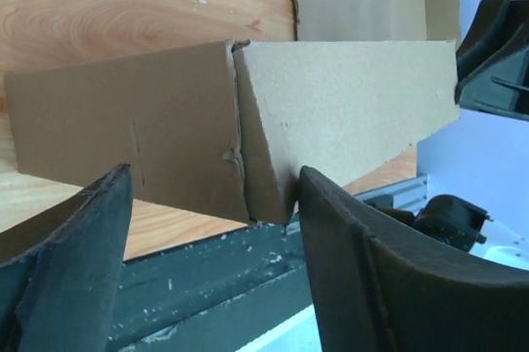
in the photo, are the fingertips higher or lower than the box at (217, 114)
Lower
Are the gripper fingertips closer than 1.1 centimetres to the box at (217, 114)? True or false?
False
